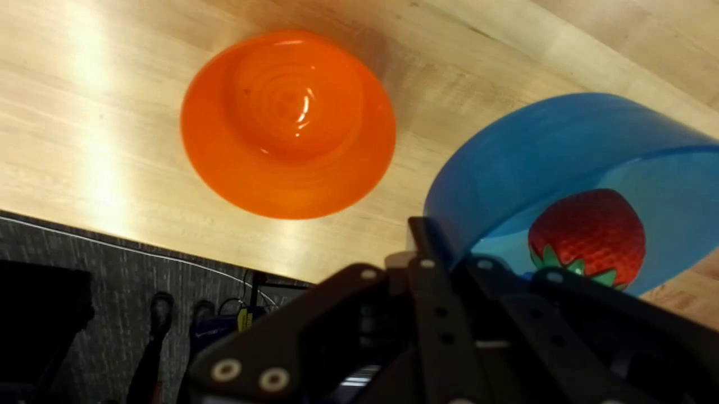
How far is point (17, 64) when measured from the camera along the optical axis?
24.2cm

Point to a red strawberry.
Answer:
(590, 230)

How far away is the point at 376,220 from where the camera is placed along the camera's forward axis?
1.145 feet

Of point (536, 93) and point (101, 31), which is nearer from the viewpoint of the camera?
point (101, 31)

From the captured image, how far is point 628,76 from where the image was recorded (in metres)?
0.280

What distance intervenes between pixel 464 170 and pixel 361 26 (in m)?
0.139

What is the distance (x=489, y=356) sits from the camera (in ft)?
0.299

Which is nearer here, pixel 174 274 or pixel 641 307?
pixel 641 307

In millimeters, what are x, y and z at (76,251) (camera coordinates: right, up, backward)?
(-1283, -220, -1864)

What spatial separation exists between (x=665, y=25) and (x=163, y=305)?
2.343m

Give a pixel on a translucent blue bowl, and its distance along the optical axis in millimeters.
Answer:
(533,156), 126 millimeters

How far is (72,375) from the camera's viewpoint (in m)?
2.540

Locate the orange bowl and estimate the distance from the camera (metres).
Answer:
[289,184], 0.291 metres

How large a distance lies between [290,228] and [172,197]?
0.307ft

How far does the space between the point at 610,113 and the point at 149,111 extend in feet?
0.842

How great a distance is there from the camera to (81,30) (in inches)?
9.12

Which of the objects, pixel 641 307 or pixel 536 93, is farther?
pixel 536 93

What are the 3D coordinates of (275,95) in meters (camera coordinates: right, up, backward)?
(-0.054, 0.069, -0.265)

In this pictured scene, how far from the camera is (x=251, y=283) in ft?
6.918

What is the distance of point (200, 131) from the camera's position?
24.3 cm
